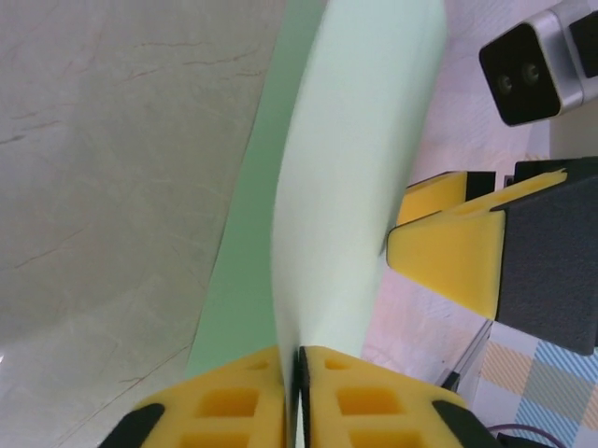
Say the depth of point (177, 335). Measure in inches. roughly 4.9in
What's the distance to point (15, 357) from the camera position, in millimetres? roughly 89mm
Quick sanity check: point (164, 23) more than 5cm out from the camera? yep
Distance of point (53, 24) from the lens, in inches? roughly 3.1in
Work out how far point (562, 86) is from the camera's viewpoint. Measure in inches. roughly 5.8in
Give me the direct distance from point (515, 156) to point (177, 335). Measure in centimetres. roughly 49.8cm
